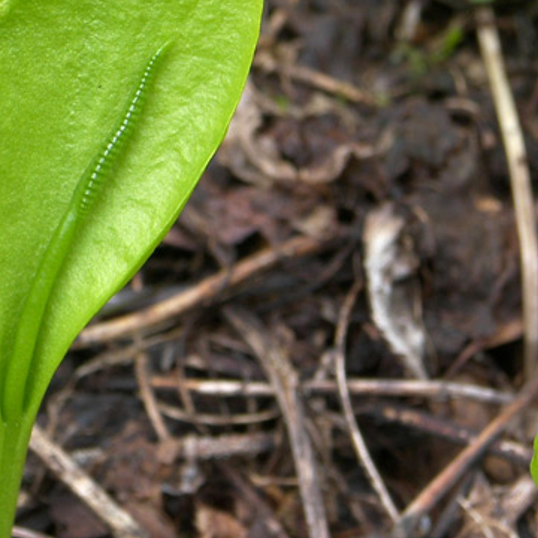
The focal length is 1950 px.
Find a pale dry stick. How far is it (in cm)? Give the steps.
Location: (517, 189)
Edge pixels: (484, 6), (535, 365)
Apparent size = sqrt((535 - 484)**2 + (365 - 6)**2) = 363 px
Actual size ~ 5.4 cm
Distance = focal length * actual size / apparent size = 1950 * 5.4 / 363 = 29.0 cm
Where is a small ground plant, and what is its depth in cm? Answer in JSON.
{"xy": [85, 48], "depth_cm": 20.0}
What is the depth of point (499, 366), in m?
0.28
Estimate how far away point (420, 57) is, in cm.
31.6
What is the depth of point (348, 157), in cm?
29.9
